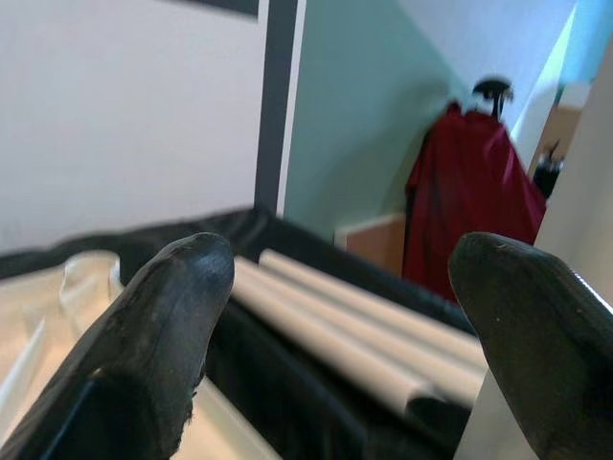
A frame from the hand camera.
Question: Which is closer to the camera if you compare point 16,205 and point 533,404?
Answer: point 533,404

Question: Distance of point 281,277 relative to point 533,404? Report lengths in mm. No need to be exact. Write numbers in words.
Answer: four hundred thirty-seven millimetres

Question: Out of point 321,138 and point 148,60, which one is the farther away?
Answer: point 321,138

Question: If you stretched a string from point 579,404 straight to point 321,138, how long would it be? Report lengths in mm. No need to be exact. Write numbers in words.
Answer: eight hundred seventy-three millimetres

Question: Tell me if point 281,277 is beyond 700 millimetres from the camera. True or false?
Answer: false

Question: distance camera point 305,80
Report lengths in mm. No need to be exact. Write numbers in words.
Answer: eight hundred eleven millimetres

